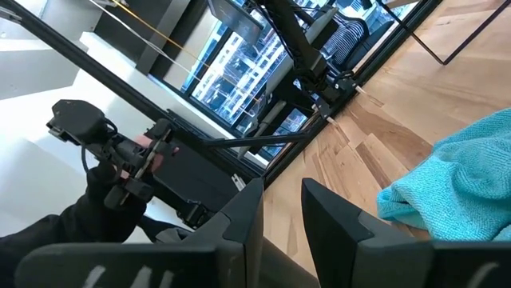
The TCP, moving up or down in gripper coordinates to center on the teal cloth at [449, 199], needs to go 6 cm down.
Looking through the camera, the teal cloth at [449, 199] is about 21 cm away.
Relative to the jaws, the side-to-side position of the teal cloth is 15 cm to the right.
